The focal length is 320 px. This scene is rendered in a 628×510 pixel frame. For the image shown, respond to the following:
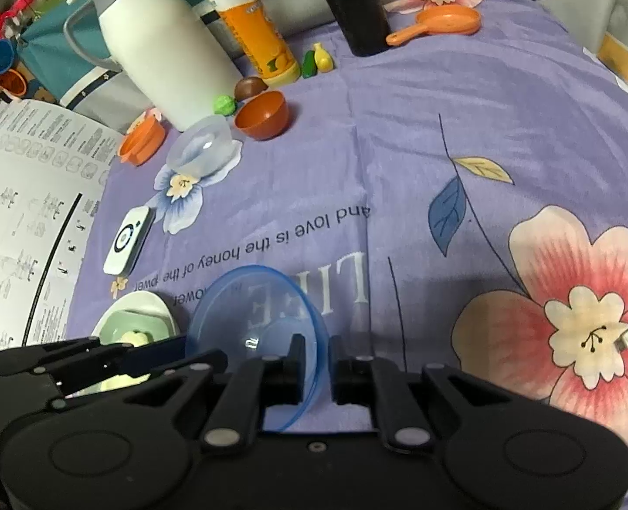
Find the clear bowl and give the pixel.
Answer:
(203, 147)

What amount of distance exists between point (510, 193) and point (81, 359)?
0.994 ft

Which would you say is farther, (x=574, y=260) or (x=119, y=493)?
(x=574, y=260)

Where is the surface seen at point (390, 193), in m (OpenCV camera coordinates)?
(0.061, -0.050, 0.252)

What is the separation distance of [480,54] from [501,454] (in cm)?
39.5

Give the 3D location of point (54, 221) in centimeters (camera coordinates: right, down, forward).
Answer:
(-51.0, -7.0, 48.3)

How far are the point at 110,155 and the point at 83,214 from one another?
0.577 ft

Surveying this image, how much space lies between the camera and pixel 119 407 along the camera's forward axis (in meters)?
0.057

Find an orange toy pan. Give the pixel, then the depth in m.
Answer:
(439, 22), 0.342 m

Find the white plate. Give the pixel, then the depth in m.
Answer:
(143, 304), 0.298 m

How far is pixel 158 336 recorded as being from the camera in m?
0.272

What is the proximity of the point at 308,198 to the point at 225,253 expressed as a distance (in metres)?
0.093

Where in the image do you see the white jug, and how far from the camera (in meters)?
[164, 50], 0.351 meters

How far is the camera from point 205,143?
1.377 ft

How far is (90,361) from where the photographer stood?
0.486 ft

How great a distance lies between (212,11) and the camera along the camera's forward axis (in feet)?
1.369

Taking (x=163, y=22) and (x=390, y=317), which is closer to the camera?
(x=390, y=317)

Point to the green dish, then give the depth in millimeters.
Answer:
(138, 325), 294 millimeters

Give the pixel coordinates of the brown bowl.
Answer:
(262, 114)

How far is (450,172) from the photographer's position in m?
0.234

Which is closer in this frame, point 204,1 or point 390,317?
point 390,317

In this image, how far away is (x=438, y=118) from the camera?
0.879ft

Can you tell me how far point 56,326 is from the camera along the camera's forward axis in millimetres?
421
